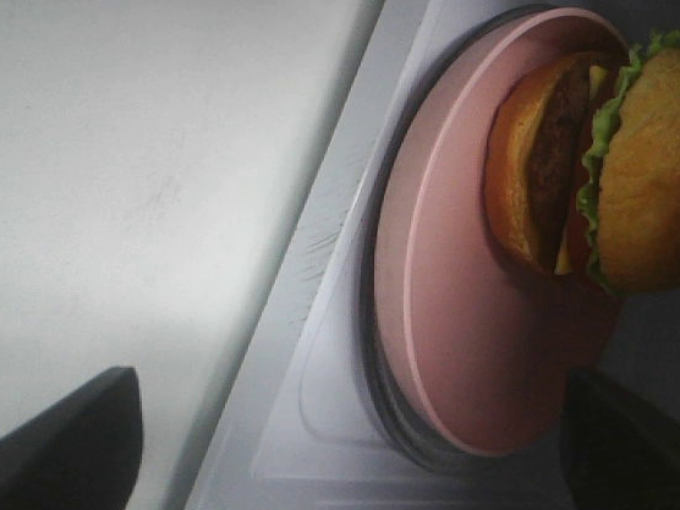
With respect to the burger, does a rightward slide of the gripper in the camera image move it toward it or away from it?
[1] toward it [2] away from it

1

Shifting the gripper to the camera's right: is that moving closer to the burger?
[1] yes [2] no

1

